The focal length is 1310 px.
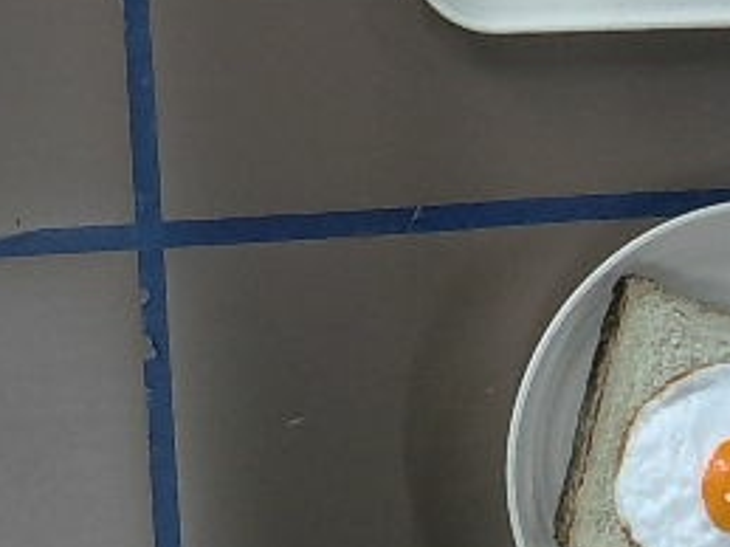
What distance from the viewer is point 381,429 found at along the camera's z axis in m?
0.498

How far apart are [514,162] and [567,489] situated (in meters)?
0.125

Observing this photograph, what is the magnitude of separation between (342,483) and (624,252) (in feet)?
0.447

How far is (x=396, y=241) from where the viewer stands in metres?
0.495

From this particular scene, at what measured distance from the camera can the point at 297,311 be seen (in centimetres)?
49.2

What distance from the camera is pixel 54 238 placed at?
47.9cm

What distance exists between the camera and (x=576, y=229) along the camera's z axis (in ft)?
1.653

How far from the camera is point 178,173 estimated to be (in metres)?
0.484

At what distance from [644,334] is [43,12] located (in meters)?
0.250

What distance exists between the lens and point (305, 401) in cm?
49.4

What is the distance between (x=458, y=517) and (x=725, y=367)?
11.5 centimetres

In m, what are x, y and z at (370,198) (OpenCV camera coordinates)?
(0.002, -0.028, 0.493)

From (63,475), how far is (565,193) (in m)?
0.217

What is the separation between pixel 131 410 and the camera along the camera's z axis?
0.486 meters

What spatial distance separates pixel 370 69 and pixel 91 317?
0.457 ft

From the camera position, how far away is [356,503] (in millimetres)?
498

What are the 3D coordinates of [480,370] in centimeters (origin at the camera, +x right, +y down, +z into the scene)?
(4.4, 3.7, 50.2)

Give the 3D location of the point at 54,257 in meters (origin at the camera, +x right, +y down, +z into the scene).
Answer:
(-0.115, -0.006, 0.479)
